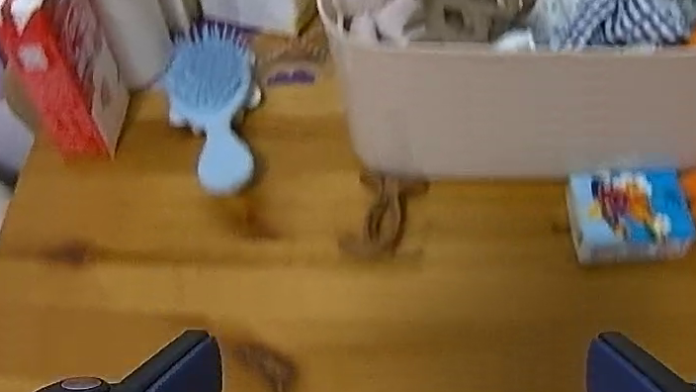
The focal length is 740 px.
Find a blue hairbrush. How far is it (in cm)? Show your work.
Pixel: (208, 79)
Edges: (169, 117), (255, 103)
Size in the image = √((255 − 169)² + (117 − 103)²) = 87 px
Actual size ≈ 5.8 cm
Distance from the camera = focal length × actual size ÷ size in the image = 740 × 5.8 ÷ 87 = 49.3 cm
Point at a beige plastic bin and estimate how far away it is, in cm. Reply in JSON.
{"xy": [427, 106], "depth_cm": 37.1}
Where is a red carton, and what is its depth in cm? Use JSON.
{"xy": [43, 17], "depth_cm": 36.8}
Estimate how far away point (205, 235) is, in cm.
42.3
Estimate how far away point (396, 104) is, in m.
0.373
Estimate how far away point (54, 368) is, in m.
0.370
